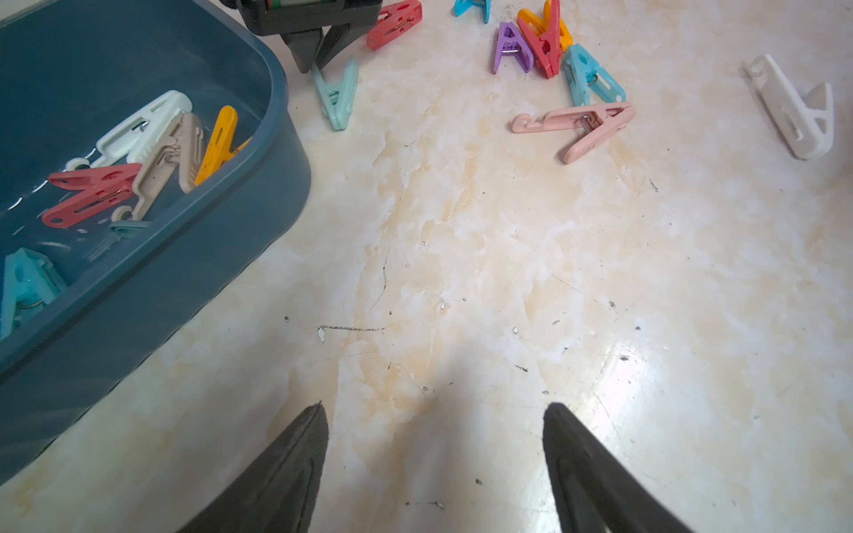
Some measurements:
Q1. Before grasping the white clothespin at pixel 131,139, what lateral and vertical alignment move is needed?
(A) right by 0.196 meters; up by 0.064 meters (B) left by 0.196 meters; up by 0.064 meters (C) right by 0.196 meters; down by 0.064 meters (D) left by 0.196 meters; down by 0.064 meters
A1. B

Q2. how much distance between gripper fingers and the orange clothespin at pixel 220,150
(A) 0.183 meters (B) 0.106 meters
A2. A

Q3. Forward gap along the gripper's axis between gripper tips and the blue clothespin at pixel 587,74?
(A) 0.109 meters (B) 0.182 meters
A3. B

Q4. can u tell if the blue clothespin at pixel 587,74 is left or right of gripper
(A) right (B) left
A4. A

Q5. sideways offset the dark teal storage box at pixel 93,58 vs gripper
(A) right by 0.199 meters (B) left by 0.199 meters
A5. B

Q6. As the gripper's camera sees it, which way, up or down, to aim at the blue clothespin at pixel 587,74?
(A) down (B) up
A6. B

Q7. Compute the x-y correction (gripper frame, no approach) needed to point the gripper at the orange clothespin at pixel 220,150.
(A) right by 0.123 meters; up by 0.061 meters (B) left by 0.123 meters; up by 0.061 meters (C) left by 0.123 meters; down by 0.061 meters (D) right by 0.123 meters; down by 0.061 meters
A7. B

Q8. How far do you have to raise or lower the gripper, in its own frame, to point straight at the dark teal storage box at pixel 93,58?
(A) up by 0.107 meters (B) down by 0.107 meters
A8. A

